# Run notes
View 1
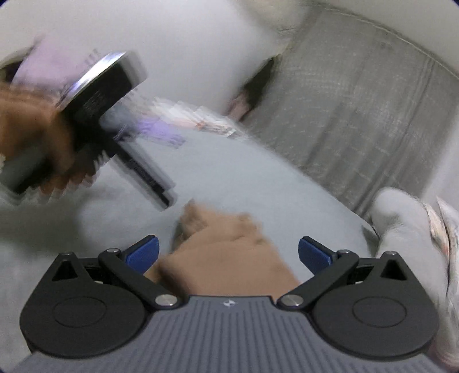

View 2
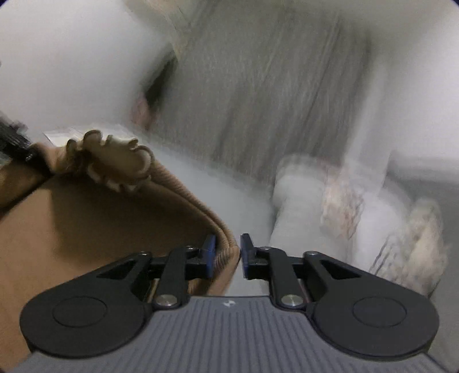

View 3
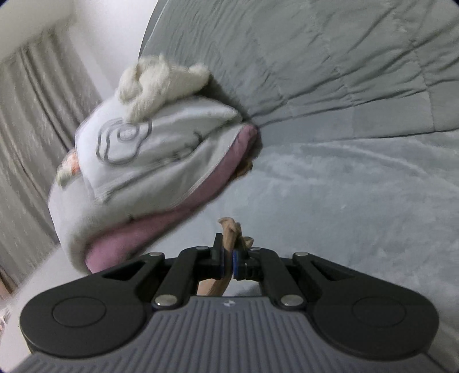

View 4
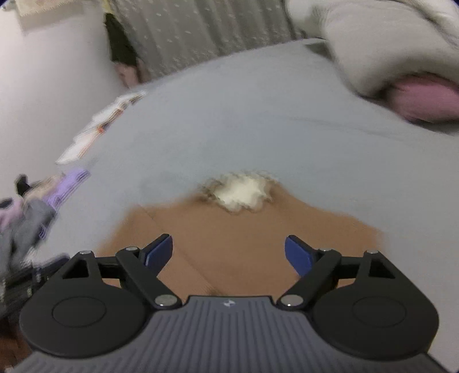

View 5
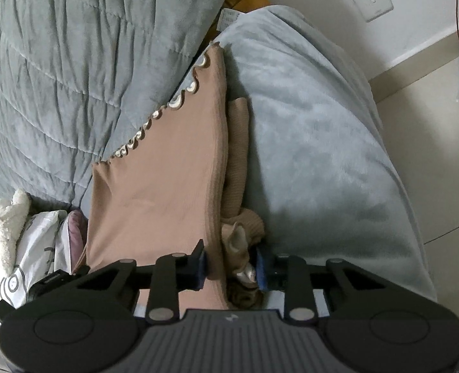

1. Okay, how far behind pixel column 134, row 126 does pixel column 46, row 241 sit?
Measured from the camera, pixel column 46, row 241 sits behind pixel column 134, row 126 by 0.14 m.
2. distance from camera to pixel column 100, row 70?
The estimated depth of pixel column 100, row 70 from the camera is 0.26 m.
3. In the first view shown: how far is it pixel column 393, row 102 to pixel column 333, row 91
A straight line from pixel column 393, row 102 to pixel column 333, row 91 would be 0.76 m long.
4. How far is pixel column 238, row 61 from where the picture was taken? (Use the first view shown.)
The camera is separated from pixel column 238, row 61 by 2.26 m.
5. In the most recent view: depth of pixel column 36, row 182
Pixel column 36, row 182 is at a depth of 0.49 m.
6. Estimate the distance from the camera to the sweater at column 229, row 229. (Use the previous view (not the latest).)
The distance from the camera to the sweater at column 229, row 229 comes out to 0.25 m.
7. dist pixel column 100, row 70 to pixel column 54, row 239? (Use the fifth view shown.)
Pixel column 100, row 70 and pixel column 54, row 239 are 0.44 m apart.
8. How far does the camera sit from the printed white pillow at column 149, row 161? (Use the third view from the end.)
Seen from the camera, the printed white pillow at column 149, row 161 lies at a depth of 0.40 m.
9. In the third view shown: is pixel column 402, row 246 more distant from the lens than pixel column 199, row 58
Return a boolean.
False
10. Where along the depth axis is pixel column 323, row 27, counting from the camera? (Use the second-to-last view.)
The depth of pixel column 323, row 27 is 0.40 m.
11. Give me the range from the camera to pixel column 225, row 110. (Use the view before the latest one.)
The camera sees pixel column 225, row 110 at a depth of 0.52 m.
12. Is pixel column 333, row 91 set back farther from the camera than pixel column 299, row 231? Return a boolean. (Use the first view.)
True
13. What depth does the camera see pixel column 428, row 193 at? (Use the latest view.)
Pixel column 428, row 193 sits 0.54 m from the camera.
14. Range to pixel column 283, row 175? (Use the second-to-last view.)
The depth of pixel column 283, row 175 is 0.29 m.
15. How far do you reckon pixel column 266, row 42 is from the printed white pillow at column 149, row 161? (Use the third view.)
Between pixel column 266, row 42 and the printed white pillow at column 149, row 161, the distance is 0.32 m.
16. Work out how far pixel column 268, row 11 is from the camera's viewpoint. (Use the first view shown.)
Measured from the camera, pixel column 268, row 11 is 1.92 m away.
